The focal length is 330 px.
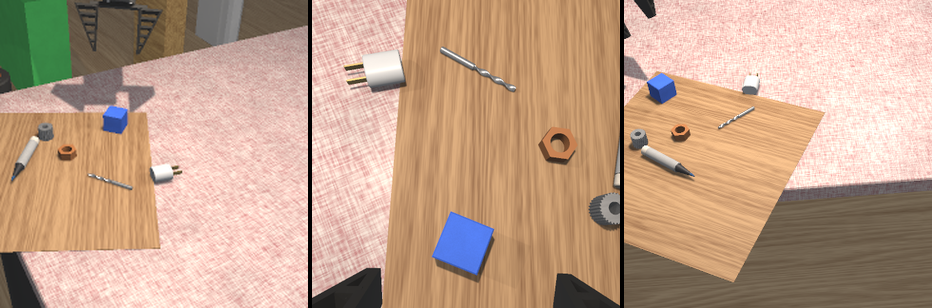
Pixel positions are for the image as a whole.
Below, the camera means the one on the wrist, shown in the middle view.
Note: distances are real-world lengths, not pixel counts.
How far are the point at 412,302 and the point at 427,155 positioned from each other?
0.366ft

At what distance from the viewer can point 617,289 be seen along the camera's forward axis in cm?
25.3

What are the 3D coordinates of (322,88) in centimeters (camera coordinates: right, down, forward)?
(-11.8, -5.4, 28.1)

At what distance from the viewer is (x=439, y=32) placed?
299mm

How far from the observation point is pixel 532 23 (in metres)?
0.306

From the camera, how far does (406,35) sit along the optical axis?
29.6 cm

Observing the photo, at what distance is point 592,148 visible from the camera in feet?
0.919

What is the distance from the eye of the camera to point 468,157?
27.3 cm

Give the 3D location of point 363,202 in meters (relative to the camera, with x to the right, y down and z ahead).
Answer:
(-0.080, 0.038, 0.261)

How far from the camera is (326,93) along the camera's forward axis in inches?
11.04

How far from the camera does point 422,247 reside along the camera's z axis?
0.832ft

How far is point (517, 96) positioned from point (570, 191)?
0.094 metres

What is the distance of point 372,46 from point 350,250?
171 millimetres
